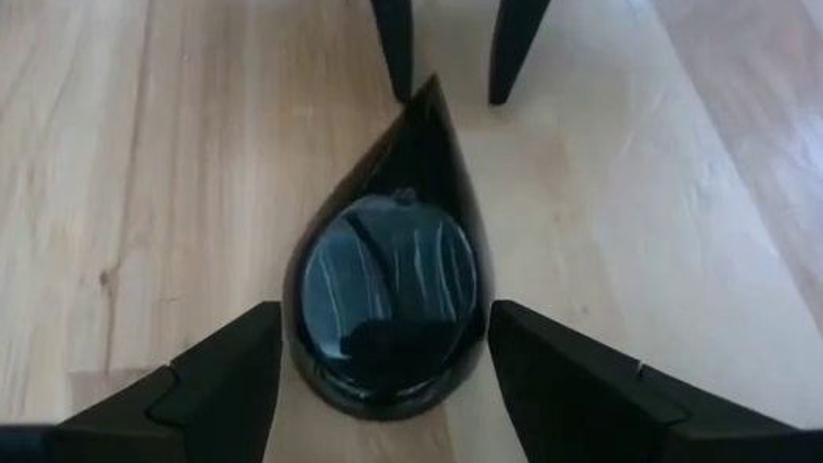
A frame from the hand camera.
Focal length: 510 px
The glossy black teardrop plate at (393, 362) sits 0.8 cm from the gripper's fingertips.
